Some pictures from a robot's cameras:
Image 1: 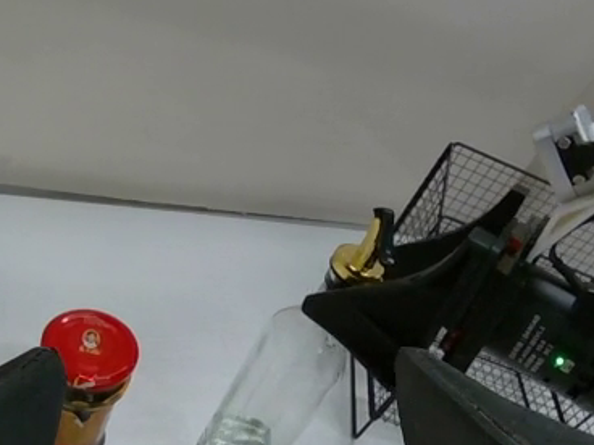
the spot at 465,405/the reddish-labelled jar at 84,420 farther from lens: the reddish-labelled jar at 84,420
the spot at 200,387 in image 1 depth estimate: 590 millimetres
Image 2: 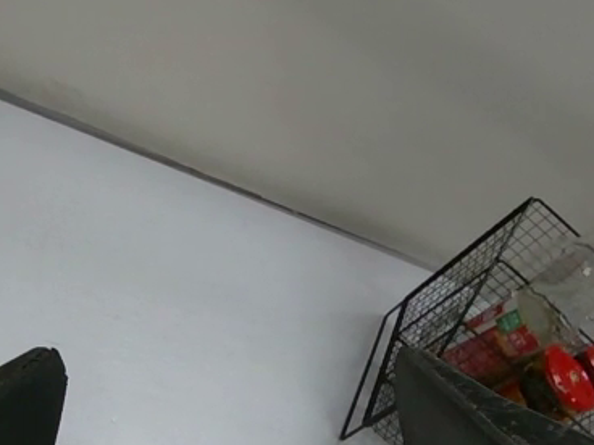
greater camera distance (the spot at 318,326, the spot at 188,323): the spot at 318,326
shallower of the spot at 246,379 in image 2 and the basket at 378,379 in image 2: the spot at 246,379 in image 2
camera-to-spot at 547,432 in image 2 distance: 94 millimetres
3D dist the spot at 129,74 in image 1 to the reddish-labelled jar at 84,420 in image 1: 394 millimetres
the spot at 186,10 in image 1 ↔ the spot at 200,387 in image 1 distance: 379 millimetres
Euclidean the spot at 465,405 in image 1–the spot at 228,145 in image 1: 702 millimetres
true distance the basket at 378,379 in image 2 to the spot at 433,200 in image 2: 299 millimetres
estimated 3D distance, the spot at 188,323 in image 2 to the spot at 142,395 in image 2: 99 millimetres
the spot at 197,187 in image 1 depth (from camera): 816 millimetres
